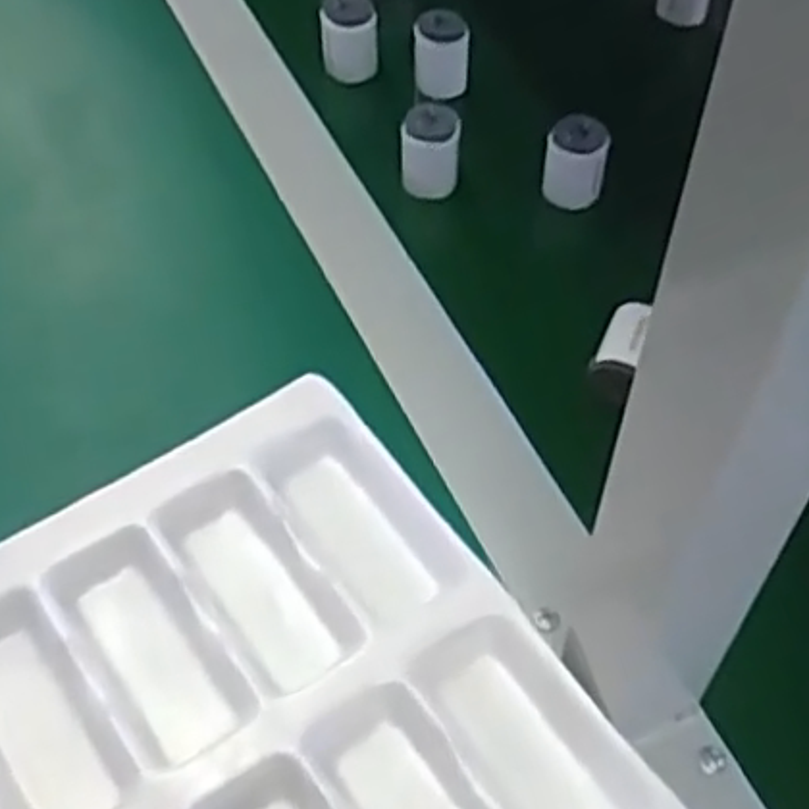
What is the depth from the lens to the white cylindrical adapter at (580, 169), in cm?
57.5
